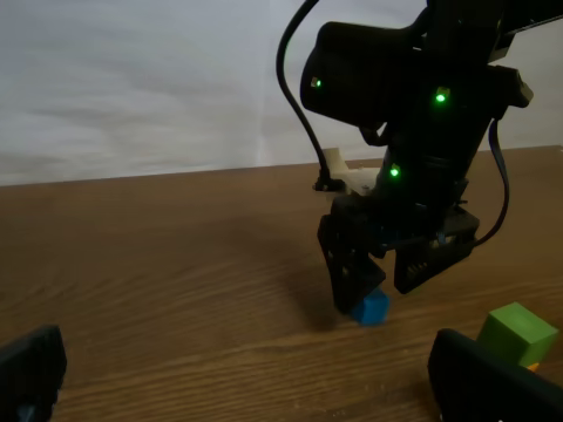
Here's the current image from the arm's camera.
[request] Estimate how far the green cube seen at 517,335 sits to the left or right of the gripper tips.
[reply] Right 0.165 m
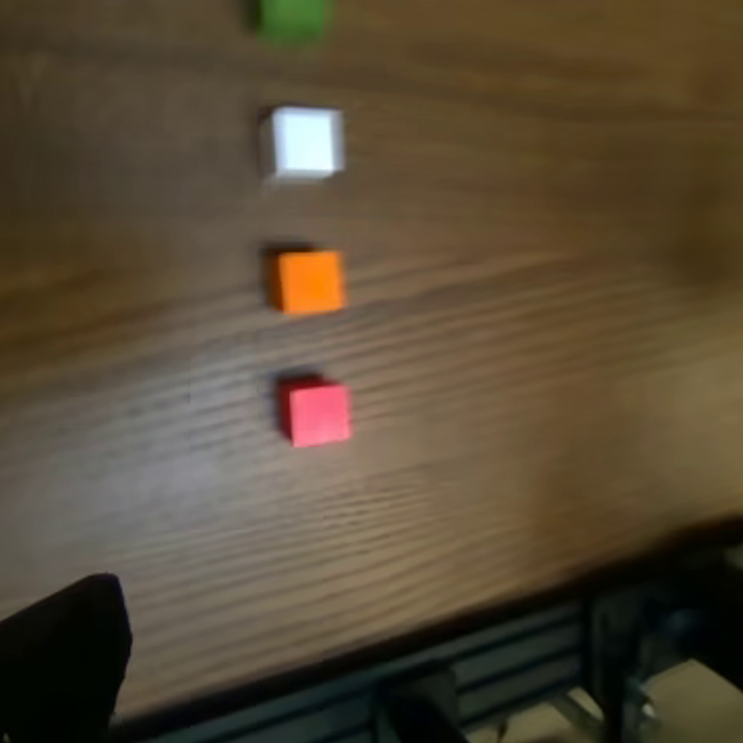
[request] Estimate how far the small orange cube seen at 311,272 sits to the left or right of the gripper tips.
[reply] Left 0.074 m
